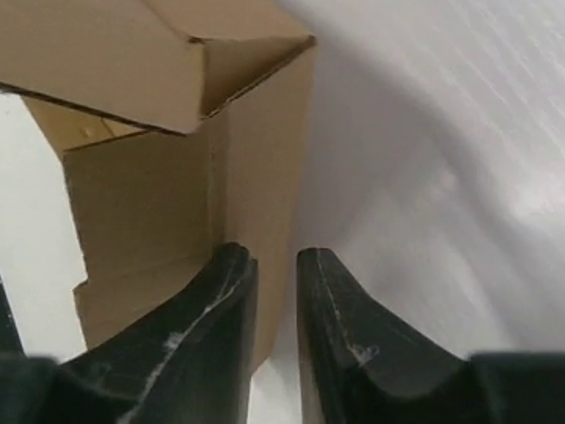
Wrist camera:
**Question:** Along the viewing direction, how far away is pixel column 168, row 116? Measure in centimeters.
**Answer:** Approx. 11.1 centimetres

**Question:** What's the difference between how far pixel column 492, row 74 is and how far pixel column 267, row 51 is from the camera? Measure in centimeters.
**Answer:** Approx. 4.2 centimetres

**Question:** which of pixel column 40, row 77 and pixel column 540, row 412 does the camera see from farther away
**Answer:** Pixel column 40, row 77

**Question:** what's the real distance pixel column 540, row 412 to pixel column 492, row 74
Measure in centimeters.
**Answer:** Approx. 16.2 centimetres

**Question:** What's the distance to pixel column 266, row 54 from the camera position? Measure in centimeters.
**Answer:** Approx. 13.6 centimetres

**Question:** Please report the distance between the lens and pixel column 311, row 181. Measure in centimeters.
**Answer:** Approx. 22.4 centimetres

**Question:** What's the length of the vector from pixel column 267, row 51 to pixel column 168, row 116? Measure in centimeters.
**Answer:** Approx. 3.5 centimetres

